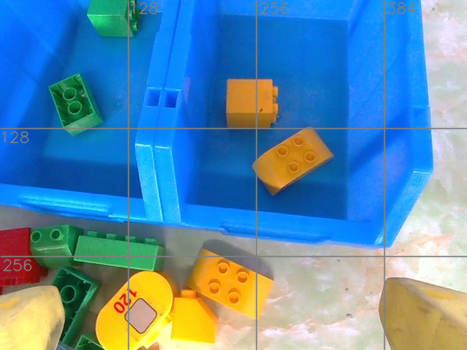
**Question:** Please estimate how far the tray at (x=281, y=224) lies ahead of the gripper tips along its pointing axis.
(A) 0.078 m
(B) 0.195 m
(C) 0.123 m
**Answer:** C

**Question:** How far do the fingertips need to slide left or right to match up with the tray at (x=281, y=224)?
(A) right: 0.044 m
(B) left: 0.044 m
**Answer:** A

